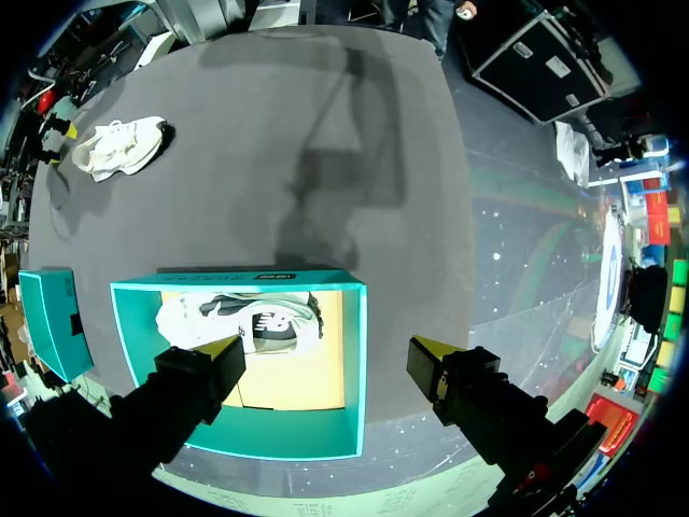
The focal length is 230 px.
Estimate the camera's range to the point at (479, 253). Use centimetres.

Around 122.6 cm

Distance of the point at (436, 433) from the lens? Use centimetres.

Around 84.4 cm

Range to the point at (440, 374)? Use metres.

Around 0.079 m

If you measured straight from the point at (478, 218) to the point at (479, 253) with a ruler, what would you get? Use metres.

Around 0.223 m

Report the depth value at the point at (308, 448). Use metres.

Around 0.281 m

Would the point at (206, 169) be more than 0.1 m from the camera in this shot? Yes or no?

Yes

